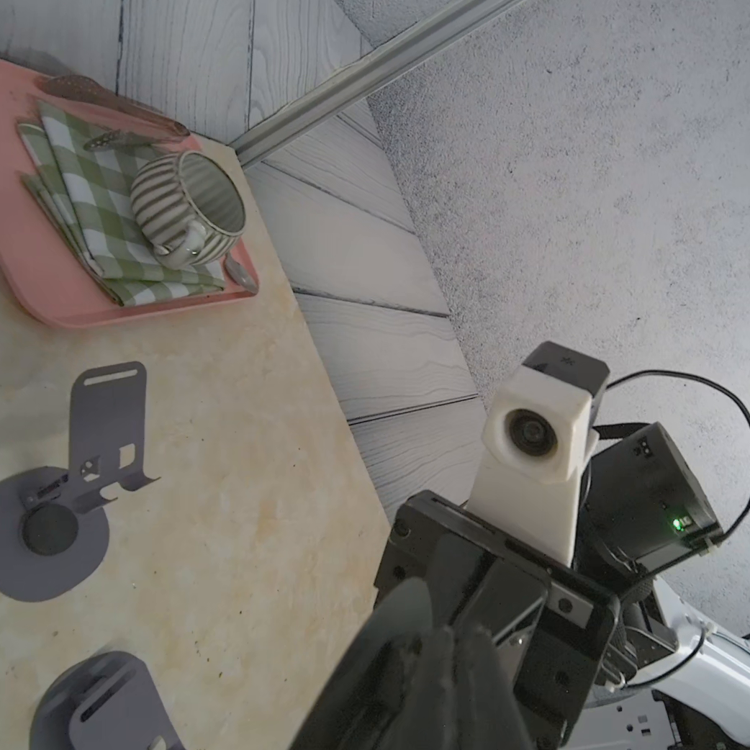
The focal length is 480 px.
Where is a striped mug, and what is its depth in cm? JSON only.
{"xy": [186, 198], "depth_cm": 45.8}
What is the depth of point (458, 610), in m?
0.17
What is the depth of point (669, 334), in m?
0.67
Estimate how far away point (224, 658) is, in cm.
44.0
